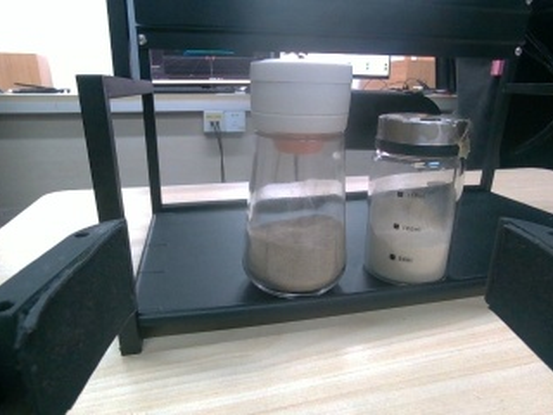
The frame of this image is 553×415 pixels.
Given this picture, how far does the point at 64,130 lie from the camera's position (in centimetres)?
147.5

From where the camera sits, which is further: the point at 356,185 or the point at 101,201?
the point at 356,185

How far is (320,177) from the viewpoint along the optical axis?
23.2 cm

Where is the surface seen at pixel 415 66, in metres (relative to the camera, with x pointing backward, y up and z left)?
(-2.143, 0.805, -0.794)

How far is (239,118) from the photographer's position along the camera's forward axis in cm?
164.3

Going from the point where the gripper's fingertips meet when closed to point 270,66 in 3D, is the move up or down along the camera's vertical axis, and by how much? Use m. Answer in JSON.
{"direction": "up", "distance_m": 0.082}

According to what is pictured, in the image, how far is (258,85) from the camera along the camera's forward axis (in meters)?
0.207

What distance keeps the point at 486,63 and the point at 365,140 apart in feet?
2.384

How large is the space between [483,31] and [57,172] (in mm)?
1562

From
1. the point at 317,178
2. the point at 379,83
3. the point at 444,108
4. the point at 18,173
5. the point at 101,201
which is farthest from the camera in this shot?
the point at 379,83

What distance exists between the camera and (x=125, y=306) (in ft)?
0.308

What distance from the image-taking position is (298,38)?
14.80 inches

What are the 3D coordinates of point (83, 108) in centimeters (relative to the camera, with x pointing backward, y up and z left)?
(-16.9, 4.5, 8.8)

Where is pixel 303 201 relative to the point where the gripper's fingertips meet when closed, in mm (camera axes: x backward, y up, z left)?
(-121, 11, -7)

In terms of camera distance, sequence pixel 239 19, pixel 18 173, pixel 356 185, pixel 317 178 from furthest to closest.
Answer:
pixel 18 173 → pixel 356 185 → pixel 239 19 → pixel 317 178

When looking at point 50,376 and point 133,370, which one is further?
point 133,370

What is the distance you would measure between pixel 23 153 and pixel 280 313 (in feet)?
5.246

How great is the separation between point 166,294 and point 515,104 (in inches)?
66.79

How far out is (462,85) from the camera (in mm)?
1580

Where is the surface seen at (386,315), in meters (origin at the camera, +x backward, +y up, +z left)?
(-0.263, -0.076, -0.077)

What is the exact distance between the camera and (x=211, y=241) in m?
0.350

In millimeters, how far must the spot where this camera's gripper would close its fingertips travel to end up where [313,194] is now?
122

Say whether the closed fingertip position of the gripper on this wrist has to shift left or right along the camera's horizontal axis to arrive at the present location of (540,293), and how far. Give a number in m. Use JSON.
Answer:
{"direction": "right", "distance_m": 0.045}

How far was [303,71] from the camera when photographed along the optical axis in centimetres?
19.7

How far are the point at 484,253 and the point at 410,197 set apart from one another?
0.409 ft

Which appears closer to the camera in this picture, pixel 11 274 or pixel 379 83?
pixel 11 274

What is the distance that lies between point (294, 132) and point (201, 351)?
0.140 metres
